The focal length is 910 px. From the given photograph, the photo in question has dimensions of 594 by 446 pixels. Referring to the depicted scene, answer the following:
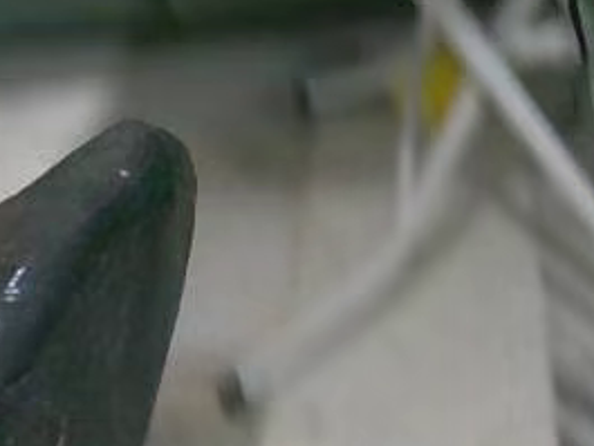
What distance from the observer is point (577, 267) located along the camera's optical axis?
39.22 inches

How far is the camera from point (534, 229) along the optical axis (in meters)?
1.047

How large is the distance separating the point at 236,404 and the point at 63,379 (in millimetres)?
920

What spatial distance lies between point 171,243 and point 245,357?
0.933 meters

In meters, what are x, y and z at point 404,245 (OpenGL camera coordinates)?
(0.105, -0.021, -0.896)

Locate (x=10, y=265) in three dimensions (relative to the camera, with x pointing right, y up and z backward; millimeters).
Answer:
(-21, -3, -74)

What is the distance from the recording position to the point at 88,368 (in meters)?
0.076

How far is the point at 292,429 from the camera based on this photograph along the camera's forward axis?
942 millimetres

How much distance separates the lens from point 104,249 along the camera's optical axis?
7.8cm

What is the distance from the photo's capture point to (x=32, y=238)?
0.077 meters

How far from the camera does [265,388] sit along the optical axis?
3.194ft

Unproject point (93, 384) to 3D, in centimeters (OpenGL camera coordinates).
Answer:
(-1.6, -1.2, -7.7)

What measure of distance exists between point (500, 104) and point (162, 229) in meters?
0.666

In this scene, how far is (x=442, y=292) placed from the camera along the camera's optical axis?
3.325 feet

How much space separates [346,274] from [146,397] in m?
0.978

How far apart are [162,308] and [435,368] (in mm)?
878

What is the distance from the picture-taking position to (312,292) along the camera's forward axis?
1.057 metres
